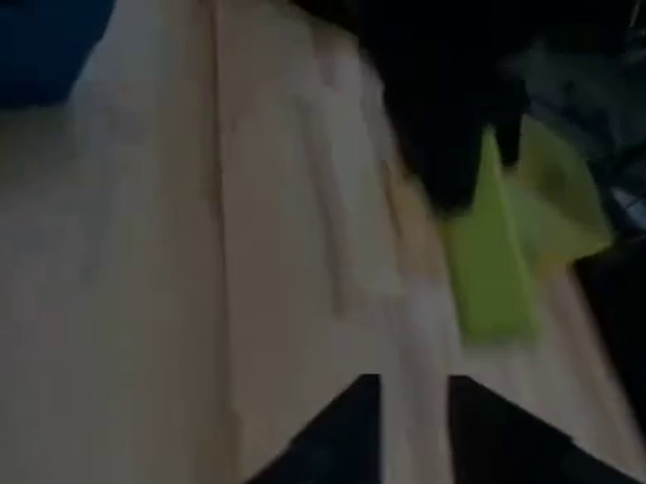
What is the fingertip distance to the yellow-green block?
[a] 113 mm [b] 75 mm [c] 50 mm

b

